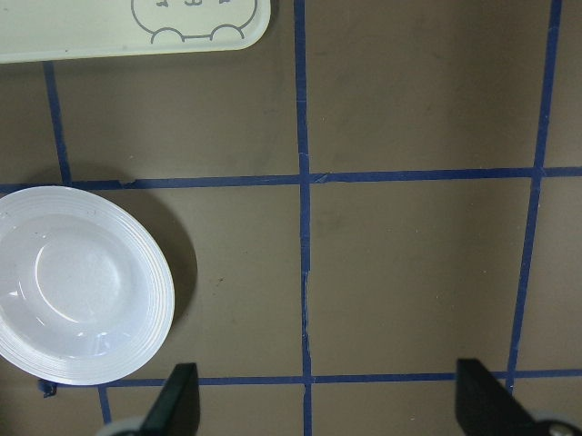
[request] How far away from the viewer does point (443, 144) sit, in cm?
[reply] 41.9cm.
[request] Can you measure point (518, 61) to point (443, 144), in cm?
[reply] 10.2cm.
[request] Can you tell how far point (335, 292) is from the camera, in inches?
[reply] 18.2in.
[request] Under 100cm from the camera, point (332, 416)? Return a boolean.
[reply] True
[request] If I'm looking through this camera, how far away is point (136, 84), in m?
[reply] 0.406m.
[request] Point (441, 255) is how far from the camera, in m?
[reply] 0.451m.
